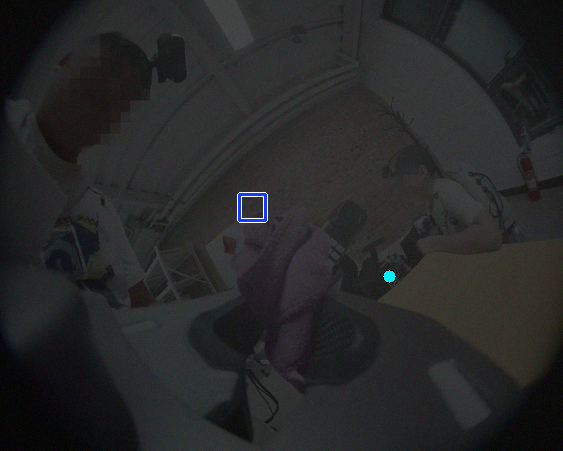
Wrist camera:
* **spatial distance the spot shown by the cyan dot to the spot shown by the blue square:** 164.9 centimeters.
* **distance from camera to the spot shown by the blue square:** 175.3 centimeters.
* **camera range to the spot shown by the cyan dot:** 73.1 centimeters.
